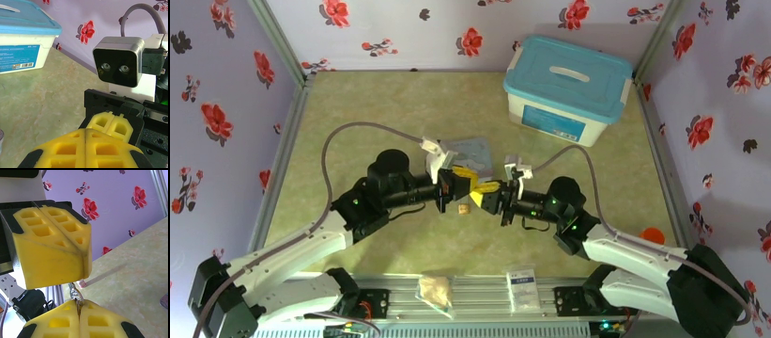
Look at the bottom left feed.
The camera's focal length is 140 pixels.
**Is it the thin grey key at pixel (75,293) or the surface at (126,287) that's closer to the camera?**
The thin grey key at pixel (75,293) is nearer.

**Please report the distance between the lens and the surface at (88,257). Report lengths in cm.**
About 6.9 cm from the camera.

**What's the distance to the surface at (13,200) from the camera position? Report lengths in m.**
Somewhere near 0.117 m.

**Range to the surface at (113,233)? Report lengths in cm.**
Close to 75.9 cm.

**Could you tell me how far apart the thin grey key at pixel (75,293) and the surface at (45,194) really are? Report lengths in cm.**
Estimated: 65.0 cm.

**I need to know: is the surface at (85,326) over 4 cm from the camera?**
Yes.

